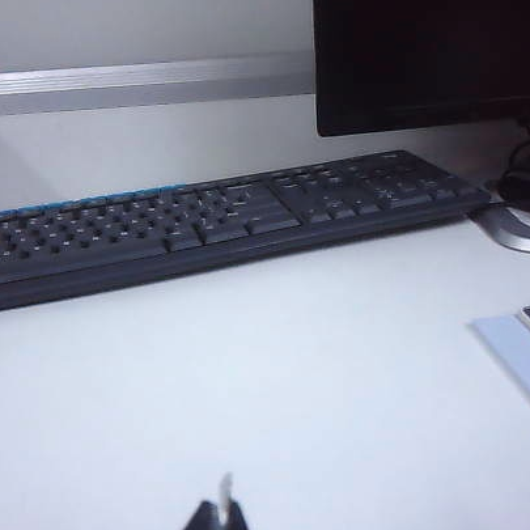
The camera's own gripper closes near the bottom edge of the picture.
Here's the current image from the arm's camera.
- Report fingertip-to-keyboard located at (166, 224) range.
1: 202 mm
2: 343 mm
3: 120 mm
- 2
